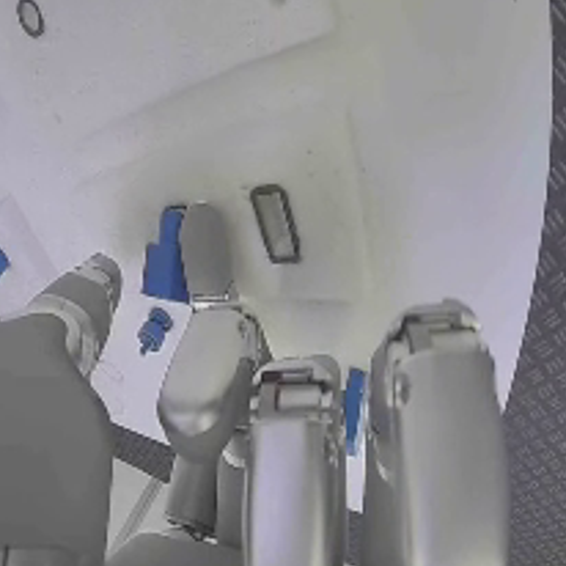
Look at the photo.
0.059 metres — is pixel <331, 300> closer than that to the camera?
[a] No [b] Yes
[a] No
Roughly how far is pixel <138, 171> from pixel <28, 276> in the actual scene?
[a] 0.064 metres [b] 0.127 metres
[b] 0.127 metres
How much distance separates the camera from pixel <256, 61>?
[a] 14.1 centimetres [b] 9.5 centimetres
[b] 9.5 centimetres
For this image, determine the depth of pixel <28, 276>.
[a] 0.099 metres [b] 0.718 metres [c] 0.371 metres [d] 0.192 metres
[d] 0.192 metres
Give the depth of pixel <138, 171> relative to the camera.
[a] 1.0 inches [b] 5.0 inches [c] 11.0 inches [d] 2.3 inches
[b] 5.0 inches
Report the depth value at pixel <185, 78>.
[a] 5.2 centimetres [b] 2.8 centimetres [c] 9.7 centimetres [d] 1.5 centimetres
[c] 9.7 centimetres
